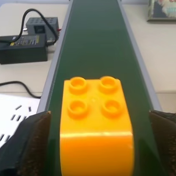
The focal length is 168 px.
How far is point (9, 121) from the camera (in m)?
0.179
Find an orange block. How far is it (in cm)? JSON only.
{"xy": [96, 131], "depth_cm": 7.7}
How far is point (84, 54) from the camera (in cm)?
17.9
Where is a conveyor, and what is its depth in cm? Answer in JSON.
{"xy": [95, 36], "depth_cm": 20.7}
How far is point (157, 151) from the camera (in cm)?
9.7
